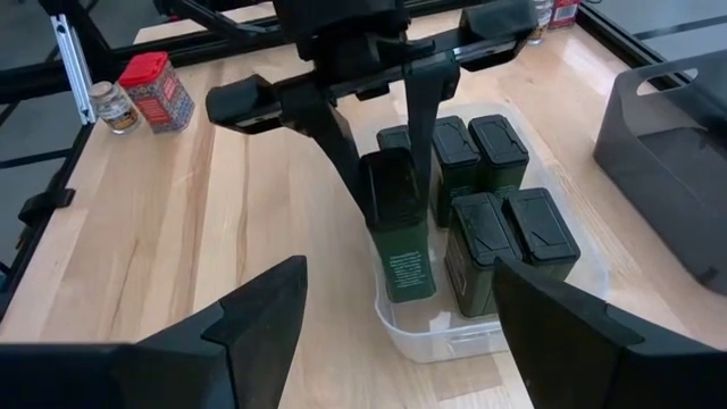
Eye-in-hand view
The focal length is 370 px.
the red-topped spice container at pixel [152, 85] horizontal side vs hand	left
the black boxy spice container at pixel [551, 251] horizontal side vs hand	right
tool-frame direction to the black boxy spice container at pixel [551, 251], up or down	down
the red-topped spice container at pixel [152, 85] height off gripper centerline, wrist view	1.4 inches up
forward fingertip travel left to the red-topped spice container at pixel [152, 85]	14.2 inches
